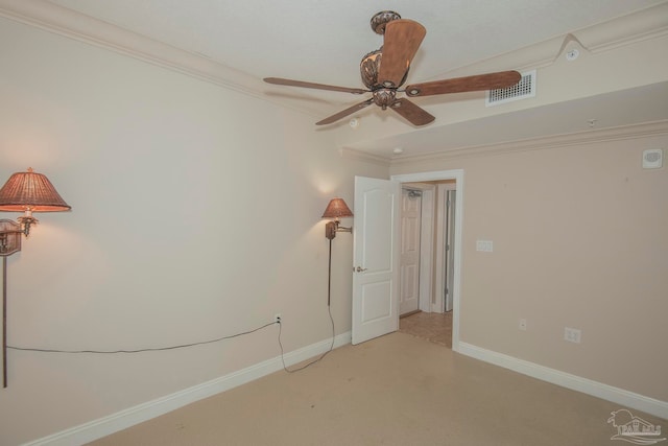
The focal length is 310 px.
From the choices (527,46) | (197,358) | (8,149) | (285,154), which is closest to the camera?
(8,149)

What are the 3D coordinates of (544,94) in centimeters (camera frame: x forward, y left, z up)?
(220, -150, 91)

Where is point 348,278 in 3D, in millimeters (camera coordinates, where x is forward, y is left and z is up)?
(3893, -177, -696)

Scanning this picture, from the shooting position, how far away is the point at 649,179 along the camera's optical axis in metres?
2.58

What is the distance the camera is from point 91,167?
6.85 ft

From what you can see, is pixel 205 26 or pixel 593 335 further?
pixel 593 335

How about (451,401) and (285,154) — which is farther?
(285,154)

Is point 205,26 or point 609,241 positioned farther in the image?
point 609,241

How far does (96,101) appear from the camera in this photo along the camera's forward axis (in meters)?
2.10

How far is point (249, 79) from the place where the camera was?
108 inches

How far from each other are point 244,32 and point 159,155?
3.60 ft

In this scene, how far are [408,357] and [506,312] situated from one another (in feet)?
3.86

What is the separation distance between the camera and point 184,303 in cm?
253

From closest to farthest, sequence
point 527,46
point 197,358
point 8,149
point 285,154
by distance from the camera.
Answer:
1. point 8,149
2. point 527,46
3. point 197,358
4. point 285,154

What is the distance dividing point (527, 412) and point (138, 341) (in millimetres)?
3137

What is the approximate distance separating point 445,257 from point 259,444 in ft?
13.3

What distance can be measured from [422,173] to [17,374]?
4074 millimetres

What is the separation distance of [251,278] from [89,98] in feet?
5.97

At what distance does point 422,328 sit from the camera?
4.50 meters

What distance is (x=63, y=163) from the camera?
1991 mm

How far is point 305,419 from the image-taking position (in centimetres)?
242

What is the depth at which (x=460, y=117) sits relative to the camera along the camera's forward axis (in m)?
2.62

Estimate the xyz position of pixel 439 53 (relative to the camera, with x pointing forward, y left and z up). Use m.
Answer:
(2.30, -0.79, 1.26)
